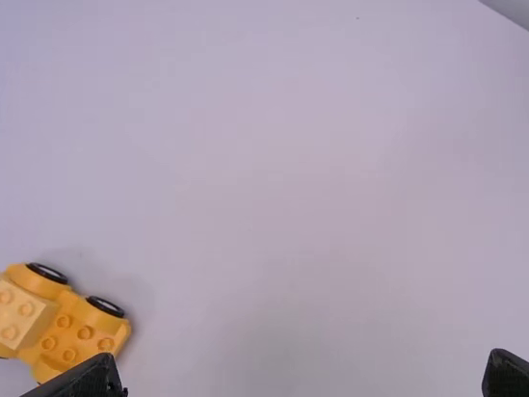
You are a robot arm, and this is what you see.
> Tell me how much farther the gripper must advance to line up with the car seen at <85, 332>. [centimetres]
Roughly 12 cm
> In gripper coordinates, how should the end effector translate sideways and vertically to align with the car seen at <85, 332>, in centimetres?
14 cm to the left and 9 cm down
